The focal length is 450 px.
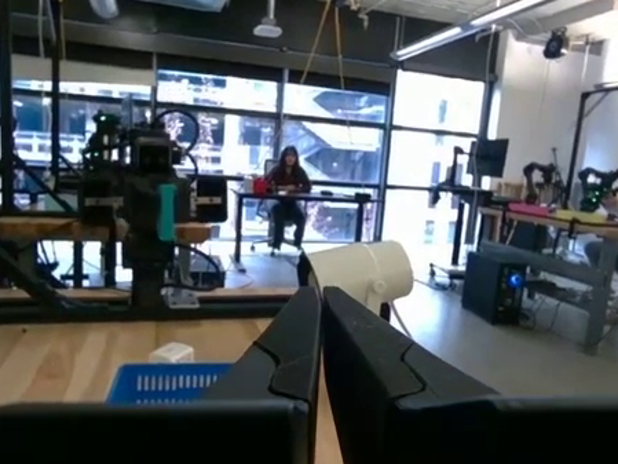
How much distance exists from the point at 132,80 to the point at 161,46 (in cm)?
40.3

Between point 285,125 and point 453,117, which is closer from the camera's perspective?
point 285,125

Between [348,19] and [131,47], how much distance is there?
6.781 ft

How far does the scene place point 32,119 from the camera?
11.157 ft

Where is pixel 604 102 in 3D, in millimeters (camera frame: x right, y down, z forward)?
(2551, -1117, 3995)

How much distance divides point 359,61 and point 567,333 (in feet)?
9.90

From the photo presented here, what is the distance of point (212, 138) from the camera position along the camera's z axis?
4.23 meters

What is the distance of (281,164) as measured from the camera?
4.19 meters

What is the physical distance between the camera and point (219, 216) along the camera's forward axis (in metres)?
0.62

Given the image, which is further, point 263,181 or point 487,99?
point 487,99

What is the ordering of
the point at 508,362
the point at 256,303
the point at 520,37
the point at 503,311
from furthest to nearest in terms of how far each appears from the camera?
the point at 520,37 > the point at 503,311 > the point at 508,362 > the point at 256,303

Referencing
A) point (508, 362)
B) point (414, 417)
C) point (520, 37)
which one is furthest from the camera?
point (520, 37)

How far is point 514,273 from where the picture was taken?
3274 mm

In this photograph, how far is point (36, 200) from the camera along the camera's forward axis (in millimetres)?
1947

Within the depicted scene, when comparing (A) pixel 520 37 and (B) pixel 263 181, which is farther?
(A) pixel 520 37

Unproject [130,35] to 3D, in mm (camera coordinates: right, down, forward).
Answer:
(-1570, -1725, 3843)

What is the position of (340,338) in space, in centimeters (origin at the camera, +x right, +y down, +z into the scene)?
(0.6, 2.0, 8.6)

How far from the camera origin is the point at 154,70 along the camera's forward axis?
394.6 centimetres

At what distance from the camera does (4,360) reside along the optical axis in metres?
0.55

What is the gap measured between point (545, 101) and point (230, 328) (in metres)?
4.72

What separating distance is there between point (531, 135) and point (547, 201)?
125.3 cm

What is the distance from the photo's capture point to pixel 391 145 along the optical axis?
4693 mm

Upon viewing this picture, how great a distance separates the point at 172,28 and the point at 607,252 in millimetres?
3829
